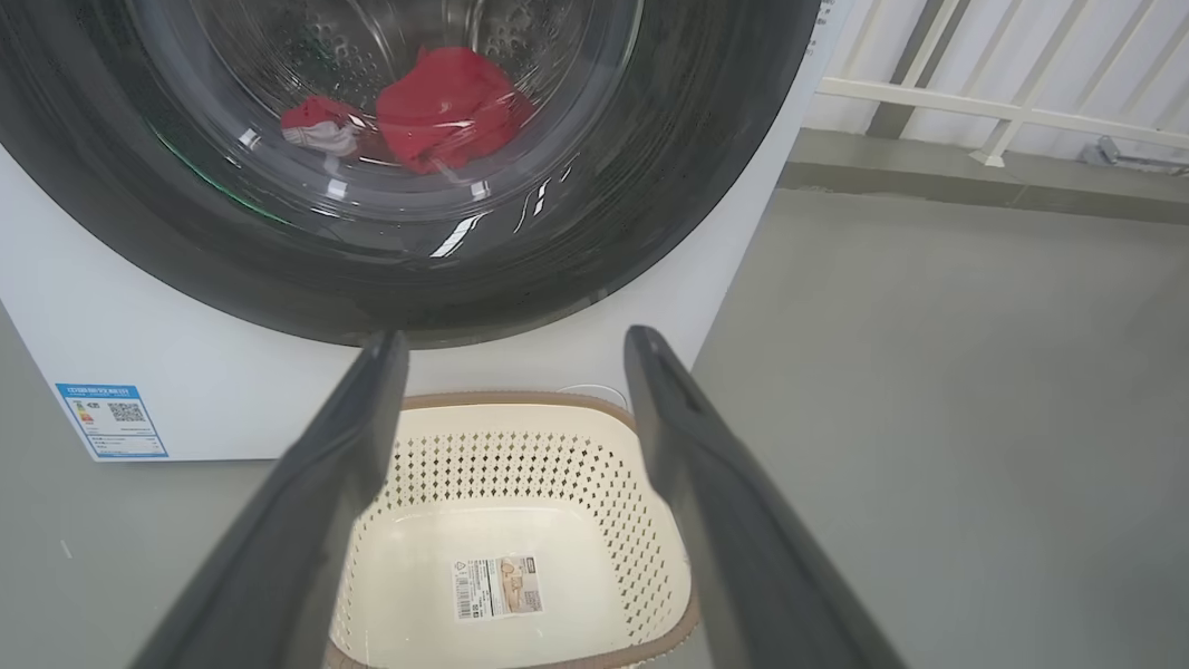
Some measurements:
[request] Quick check: width of the red garment near (452, 113)?
[reply] 4.4 inches
[request] Which one is farther, camera-wise: the red garment near (452, 113) or the white railing near (1081, 109)?
[reply] the white railing
